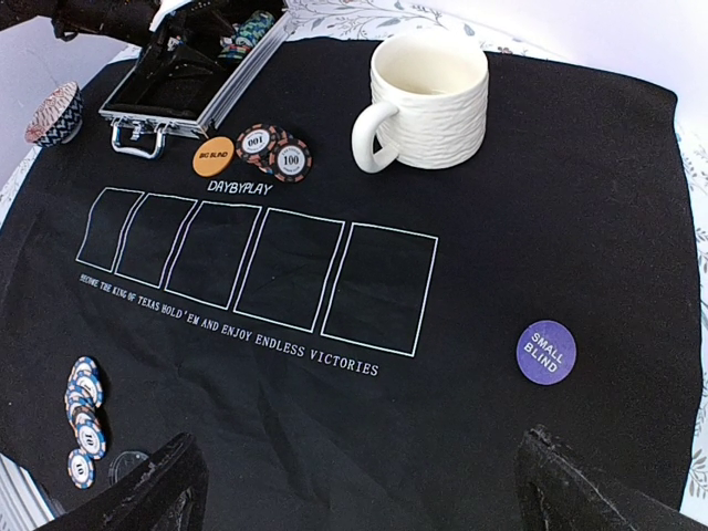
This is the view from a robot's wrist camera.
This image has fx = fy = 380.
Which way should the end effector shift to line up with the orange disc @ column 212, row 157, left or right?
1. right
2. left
2.
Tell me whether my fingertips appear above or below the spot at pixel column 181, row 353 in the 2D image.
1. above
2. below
2.
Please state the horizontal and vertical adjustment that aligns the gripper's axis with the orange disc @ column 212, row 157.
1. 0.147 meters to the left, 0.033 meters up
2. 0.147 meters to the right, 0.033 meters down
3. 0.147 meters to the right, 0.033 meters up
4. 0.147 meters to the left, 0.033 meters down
1.
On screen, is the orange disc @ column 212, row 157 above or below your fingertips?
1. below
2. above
2.
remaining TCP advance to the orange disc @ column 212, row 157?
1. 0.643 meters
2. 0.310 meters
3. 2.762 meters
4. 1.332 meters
2.
